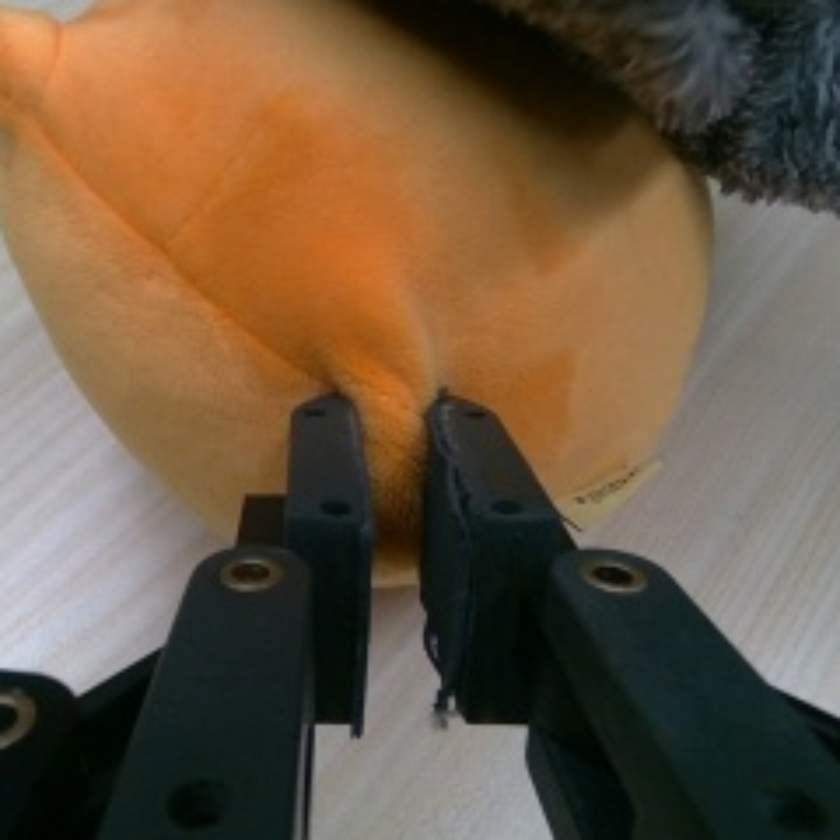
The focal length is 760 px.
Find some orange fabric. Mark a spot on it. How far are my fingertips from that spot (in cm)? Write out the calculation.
Where the fingertips would meet: at (387, 470), depth ≈ 11.4 cm
Orange fabric: at (330, 201), depth ≈ 10.8 cm
Ahead = object depth − fingertip depth = 10.8 − 11.4 = -0.6 cm
Right of the fingertips ≈ -0.8 cm
Down from the fingertips ≈ -3.9 cm
Straight-line distance = √(ahead² + right² + down²) = √((-0.6)² + (-0.8)² + (-3.9)²) = 4.0 cm
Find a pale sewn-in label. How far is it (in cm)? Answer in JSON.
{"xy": [593, 502], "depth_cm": 12.8}
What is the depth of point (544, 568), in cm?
7.4
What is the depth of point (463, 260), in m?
0.095
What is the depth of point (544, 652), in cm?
7.5
